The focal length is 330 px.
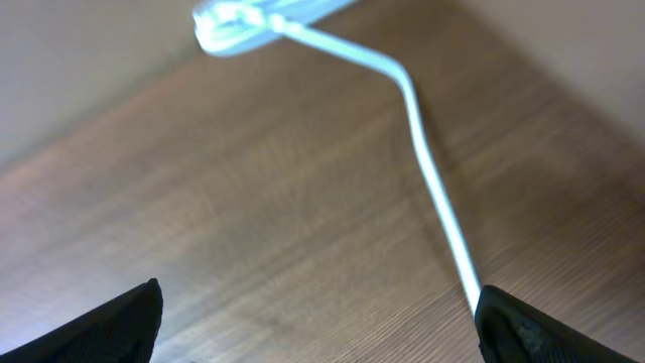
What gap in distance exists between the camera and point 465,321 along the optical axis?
0.754 ft

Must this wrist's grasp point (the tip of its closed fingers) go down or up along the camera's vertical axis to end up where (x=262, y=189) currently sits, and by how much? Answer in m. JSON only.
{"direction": "up", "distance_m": 0.027}

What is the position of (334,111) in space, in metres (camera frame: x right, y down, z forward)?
(0.014, -0.064, 0.304)

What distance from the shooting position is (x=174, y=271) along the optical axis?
0.889ft

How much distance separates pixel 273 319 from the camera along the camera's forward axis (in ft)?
0.813

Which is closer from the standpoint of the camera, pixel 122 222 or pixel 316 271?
pixel 316 271

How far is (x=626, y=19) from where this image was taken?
0.743 ft

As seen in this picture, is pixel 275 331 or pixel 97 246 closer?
pixel 275 331

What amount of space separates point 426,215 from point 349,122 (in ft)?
0.349

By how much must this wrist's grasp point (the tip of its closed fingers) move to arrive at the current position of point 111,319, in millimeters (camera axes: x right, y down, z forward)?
(-46, -4, -22)

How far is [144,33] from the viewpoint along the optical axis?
0.314 meters

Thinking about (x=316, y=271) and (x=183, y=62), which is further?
(x=183, y=62)

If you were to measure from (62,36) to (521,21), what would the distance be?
1.323ft

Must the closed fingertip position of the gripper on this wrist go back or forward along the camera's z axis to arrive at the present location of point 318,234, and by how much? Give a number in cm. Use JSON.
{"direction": "forward", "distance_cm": 17.1}

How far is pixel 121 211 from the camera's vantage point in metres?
0.298

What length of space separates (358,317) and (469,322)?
3.07 inches

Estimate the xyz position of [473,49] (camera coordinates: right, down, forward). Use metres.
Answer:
(0.146, -0.124, 0.309)

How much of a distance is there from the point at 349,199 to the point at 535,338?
8.06 inches

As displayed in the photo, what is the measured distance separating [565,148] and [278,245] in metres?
0.248

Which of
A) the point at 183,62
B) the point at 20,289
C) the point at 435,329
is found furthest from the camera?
the point at 183,62

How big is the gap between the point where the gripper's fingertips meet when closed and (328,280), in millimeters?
163

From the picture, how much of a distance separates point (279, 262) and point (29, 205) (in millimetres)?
257

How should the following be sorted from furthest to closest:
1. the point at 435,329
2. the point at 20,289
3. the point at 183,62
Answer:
the point at 183,62
the point at 20,289
the point at 435,329

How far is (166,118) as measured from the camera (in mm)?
328

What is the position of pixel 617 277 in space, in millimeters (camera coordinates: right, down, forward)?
(209, 68, 227)

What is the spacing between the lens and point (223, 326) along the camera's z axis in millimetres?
250

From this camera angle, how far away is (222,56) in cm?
34.5
